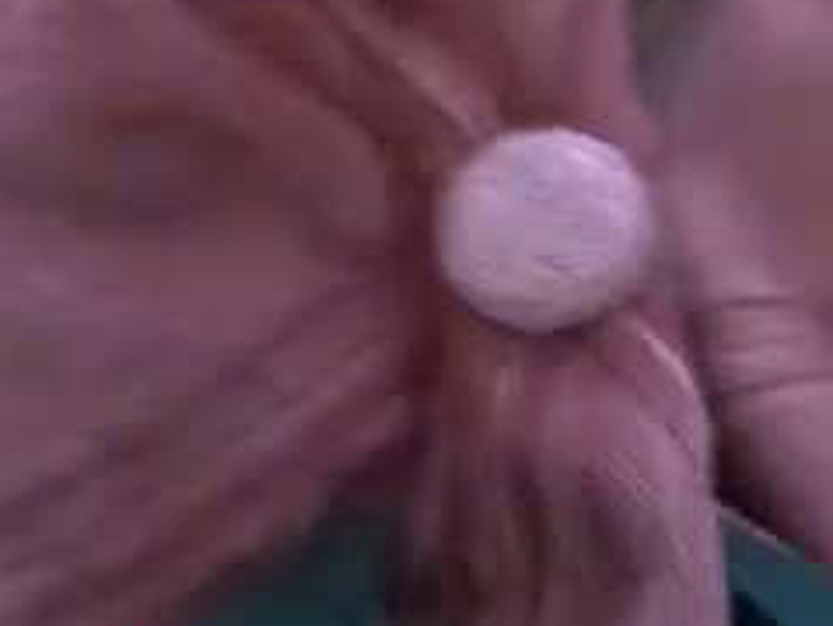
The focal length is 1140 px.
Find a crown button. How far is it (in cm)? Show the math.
Position in the image: (540, 225)
Opposite edges: (440, 251), (649, 209)
Size in pixels = sqrt((649 - 440)^2 + (251 - 209)^2) = 213 px
True size ≈ 1.6 cm
Distance from the camera = focal length * true size / size in pixels = 1140 * 1.6 / 213 = 8.6 cm
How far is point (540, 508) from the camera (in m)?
0.087
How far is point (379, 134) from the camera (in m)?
0.095
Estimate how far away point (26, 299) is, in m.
0.095
